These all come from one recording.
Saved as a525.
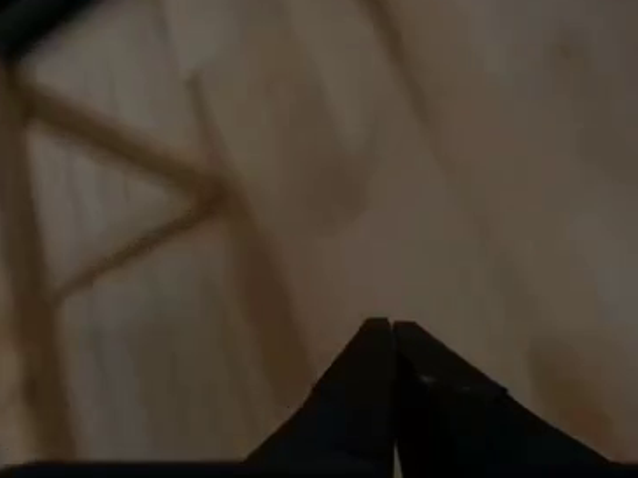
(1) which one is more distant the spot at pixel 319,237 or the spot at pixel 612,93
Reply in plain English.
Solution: The spot at pixel 319,237, it's more distant.
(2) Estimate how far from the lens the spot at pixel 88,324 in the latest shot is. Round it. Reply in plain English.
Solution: Maybe 0.40 m.
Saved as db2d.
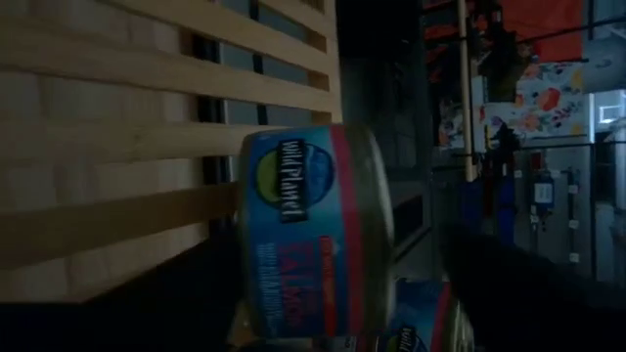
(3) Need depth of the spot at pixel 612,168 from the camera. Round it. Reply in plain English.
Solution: It's about 3.56 m away.
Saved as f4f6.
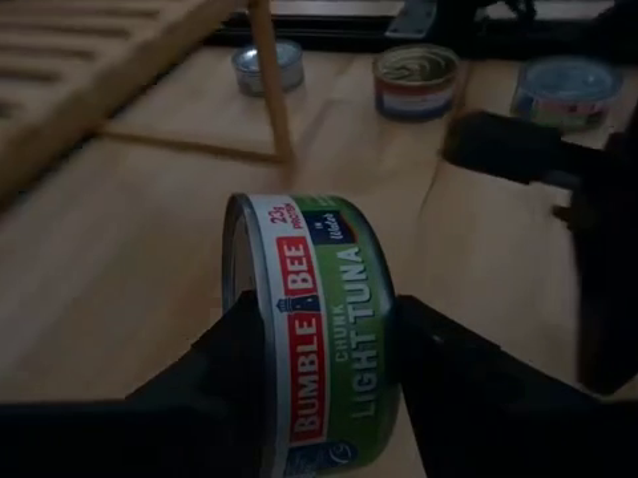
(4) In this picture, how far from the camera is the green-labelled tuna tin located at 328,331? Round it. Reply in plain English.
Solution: 0.09 m from the camera.
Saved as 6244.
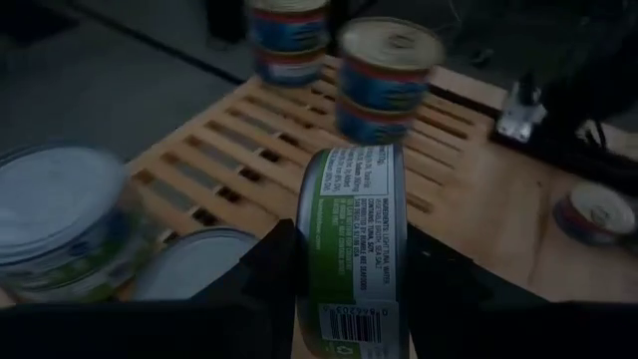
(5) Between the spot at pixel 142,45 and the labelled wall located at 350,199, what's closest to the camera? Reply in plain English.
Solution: The labelled wall located at 350,199 is nearer the lens.
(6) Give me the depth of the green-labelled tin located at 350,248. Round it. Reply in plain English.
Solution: 0.09 m.
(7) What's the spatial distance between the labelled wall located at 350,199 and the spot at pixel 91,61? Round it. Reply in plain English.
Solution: Approximately 2.56 m.
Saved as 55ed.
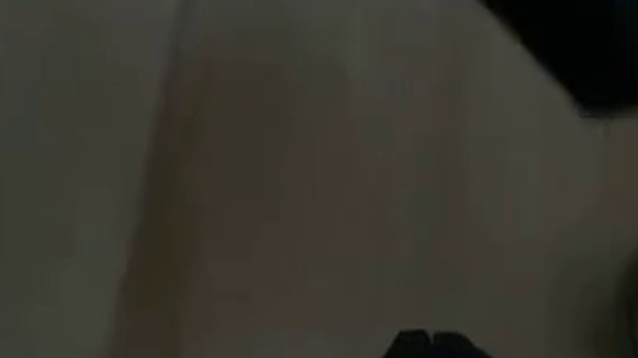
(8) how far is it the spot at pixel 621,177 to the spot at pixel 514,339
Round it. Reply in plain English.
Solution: My estimate is 0.05 m.
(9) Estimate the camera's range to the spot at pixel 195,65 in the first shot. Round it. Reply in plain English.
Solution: It's 0.40 m away.
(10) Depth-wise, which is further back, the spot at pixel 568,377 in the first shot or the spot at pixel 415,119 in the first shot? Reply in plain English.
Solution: I think the spot at pixel 415,119 in the first shot.
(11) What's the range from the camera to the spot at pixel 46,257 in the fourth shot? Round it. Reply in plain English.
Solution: Around 0.22 m.
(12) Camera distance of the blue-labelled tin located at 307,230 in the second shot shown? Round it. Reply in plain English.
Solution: The depth is 0.09 m.
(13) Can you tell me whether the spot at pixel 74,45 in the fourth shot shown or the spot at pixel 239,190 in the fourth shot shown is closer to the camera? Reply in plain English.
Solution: The spot at pixel 239,190 in the fourth shot shown.
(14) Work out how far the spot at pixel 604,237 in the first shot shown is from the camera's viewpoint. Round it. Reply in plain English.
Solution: It's roughly 0.27 m from the lens.
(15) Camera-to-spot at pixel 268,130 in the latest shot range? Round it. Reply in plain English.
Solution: I'd estimate 0.17 m.
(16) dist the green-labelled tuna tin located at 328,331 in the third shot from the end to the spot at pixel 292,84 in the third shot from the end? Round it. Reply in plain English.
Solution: About 0.46 m, straight-line.
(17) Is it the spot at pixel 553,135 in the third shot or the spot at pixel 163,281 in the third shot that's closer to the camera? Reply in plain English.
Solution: The spot at pixel 553,135 in the third shot, I think.
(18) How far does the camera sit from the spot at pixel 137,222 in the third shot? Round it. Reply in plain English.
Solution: That's 0.38 m.
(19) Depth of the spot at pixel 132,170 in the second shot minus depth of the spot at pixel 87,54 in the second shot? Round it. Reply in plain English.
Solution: I'd say 0.18 m.
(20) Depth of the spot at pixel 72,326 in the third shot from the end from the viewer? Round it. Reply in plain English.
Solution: It's roughly 0.30 m from the lens.
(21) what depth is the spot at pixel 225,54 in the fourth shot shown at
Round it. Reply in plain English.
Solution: The camera is 2.21 m from the spot at pixel 225,54 in the fourth shot shown.
